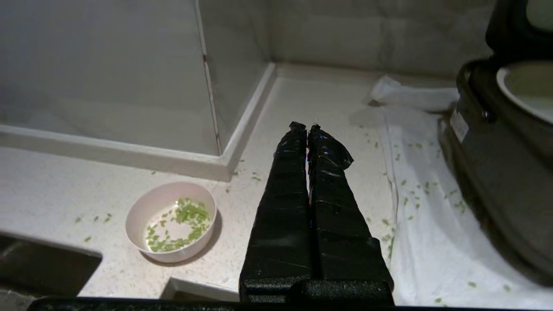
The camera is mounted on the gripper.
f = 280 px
1. Is the bowl at (171, 220) or is the tabletop at (302, 99) the farther one from the camera?
Given the bowl at (171, 220) and the tabletop at (302, 99), the farther one from the lens is the tabletop.
2. Find the depth of the spot at (78, 32).
The estimated depth of the spot at (78, 32) from the camera is 0.365 meters.
3. Find the depth of the spot at (28, 60).
The spot at (28, 60) appears at a camera distance of 0.409 meters.
4. Tell me how far into the scene the spot at (239, 36) sits, measured from the camera.
The spot at (239, 36) is at a depth of 0.486 meters.
5. What distance separates the spot at (186, 246) from the spot at (78, 32)?
The straight-line distance between the spot at (186, 246) and the spot at (78, 32) is 0.311 meters.
